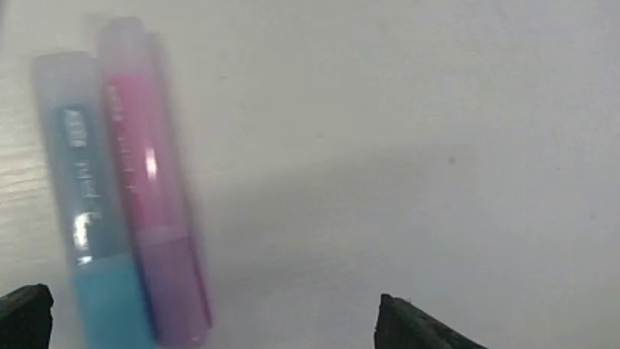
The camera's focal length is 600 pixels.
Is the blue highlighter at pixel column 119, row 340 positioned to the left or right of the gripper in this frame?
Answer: Left.
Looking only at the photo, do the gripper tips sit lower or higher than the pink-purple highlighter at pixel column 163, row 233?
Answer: Lower.
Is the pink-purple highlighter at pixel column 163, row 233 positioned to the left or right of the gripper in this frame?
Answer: Left.
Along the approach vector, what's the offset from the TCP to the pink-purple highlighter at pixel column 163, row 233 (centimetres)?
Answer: 5.2 cm.
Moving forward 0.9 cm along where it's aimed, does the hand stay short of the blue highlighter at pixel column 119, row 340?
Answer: Yep.
